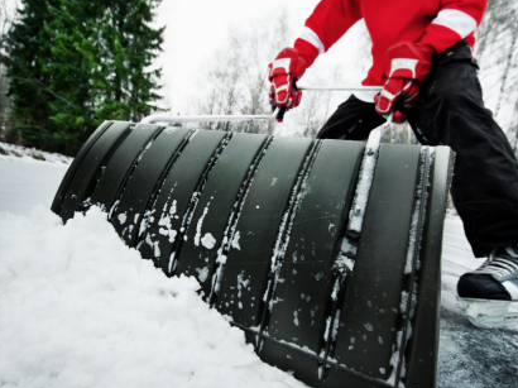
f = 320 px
### Length of the black snow pusher (longest side)? Answer in a sentence.
I'd guess 82.5 cm.

### Looking at this photo, what's the depth of the black snow pusher? Tell me briefly.
66.4 cm or so.

### Given the skate boot and the white sleeve cuff at column 456, row 22, return the one closer to the camera. Answer in a sentence.
That's the skate boot.

